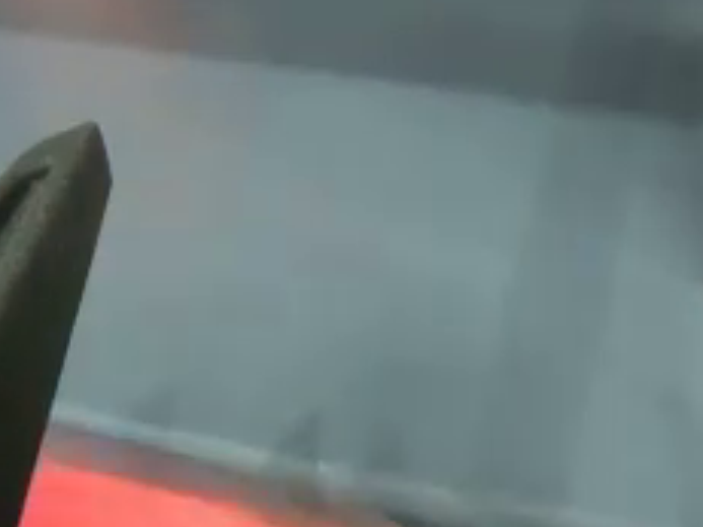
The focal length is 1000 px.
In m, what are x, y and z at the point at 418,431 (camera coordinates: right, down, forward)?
(0.015, 0.036, 0.217)

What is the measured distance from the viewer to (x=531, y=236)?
0.256m

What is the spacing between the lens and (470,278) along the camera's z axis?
247mm

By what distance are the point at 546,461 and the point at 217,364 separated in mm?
77

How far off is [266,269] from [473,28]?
4.98 inches

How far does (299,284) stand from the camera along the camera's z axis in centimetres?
24.8

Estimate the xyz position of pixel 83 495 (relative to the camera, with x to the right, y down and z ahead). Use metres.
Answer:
(-0.060, 0.051, 0.233)

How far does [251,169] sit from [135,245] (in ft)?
0.131

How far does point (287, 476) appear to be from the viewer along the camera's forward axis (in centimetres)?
21.5

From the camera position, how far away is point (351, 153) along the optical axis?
0.928ft

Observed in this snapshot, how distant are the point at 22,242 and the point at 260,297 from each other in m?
0.147

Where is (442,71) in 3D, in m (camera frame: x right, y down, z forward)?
(0.029, -0.061, 0.311)

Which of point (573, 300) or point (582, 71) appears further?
point (582, 71)

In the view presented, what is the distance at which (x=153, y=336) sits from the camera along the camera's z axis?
23.9 cm

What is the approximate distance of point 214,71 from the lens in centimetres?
31.6

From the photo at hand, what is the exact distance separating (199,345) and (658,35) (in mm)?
188

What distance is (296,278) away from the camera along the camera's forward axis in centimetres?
24.9

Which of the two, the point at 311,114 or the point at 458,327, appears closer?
the point at 458,327

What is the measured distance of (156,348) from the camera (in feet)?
0.776

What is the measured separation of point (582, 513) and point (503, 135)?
122mm
